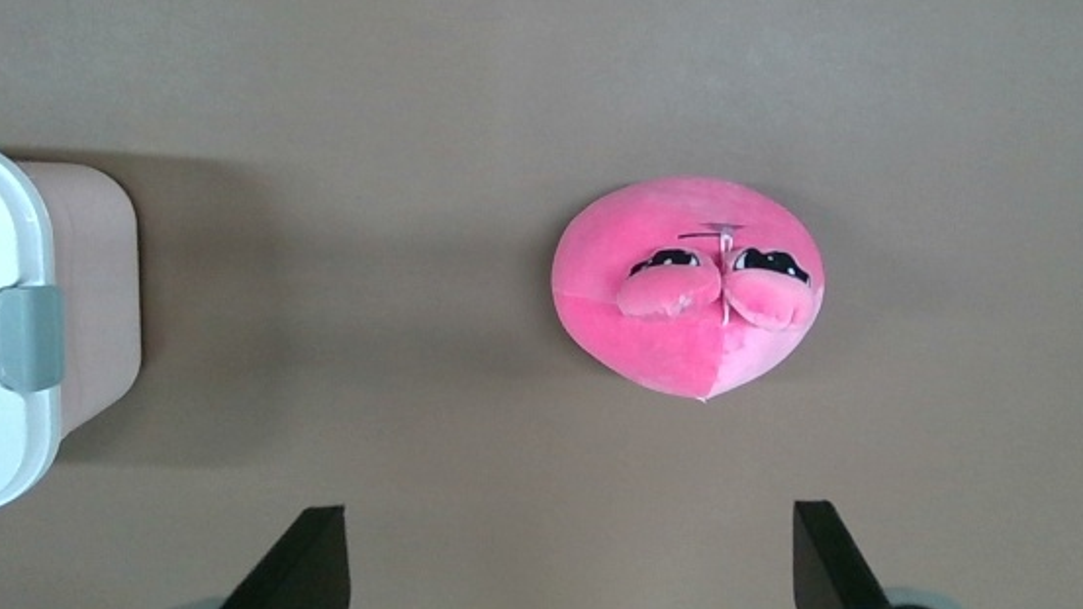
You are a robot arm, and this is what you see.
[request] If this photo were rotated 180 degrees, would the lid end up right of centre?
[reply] yes
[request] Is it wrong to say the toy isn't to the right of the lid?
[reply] yes
